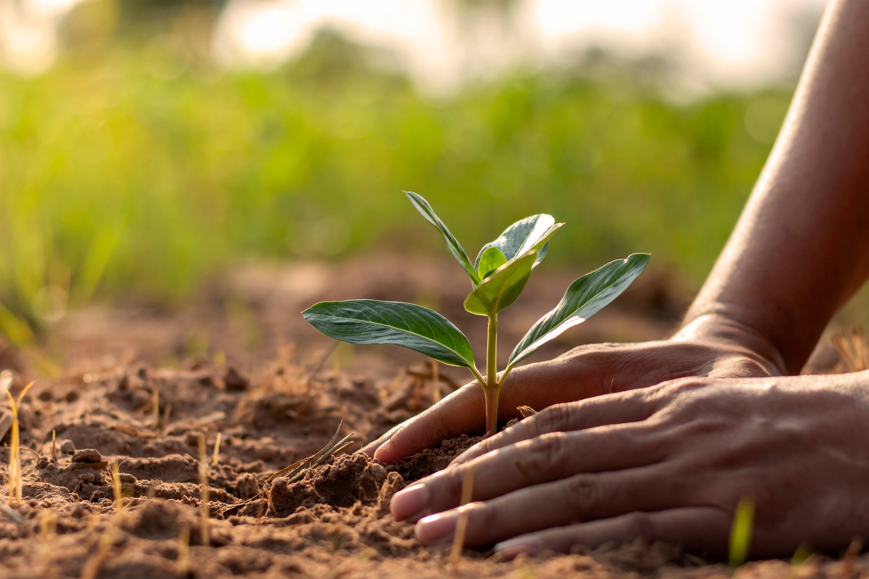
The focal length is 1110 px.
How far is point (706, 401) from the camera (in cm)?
35.6
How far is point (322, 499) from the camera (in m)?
0.385
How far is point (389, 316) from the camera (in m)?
0.380
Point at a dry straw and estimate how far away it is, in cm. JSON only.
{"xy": [16, 448], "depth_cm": 37.8}
